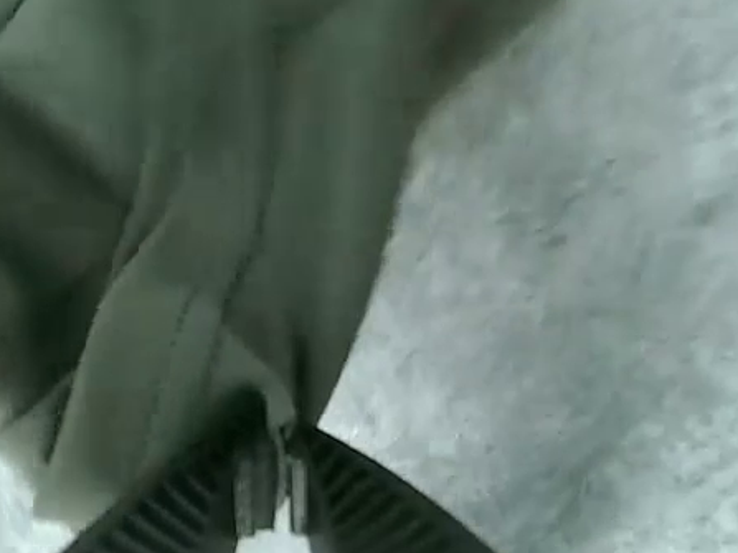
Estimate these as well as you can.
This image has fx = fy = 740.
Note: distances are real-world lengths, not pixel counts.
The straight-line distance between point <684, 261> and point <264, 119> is 0.111 m.
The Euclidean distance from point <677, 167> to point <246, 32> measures 0.106 m.
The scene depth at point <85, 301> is 0.159 m.
